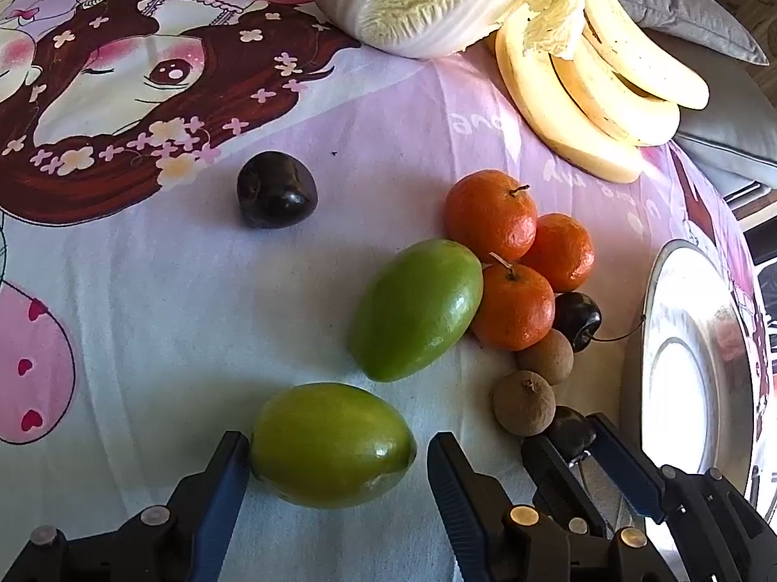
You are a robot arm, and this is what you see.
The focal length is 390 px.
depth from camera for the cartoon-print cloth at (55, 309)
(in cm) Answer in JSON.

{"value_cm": 11.3}

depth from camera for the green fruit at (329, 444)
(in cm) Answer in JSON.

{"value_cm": 10.0}

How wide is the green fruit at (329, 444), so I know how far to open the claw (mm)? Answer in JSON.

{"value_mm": 47}

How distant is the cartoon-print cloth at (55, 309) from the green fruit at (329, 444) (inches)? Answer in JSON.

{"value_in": 4.2}

